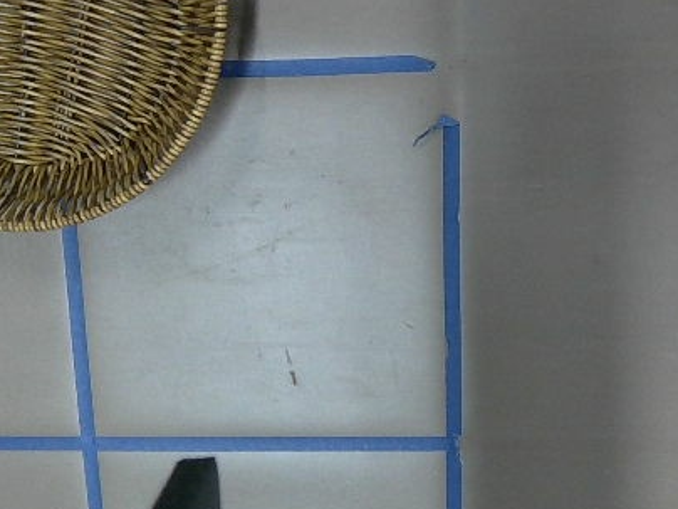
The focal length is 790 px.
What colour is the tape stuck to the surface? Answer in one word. Blue
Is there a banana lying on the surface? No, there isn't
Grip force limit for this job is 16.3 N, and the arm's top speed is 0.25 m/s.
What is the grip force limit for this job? The grip force limit is 16.3 N.
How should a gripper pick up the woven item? Pinch its rim gently
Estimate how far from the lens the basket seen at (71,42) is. ~460 mm
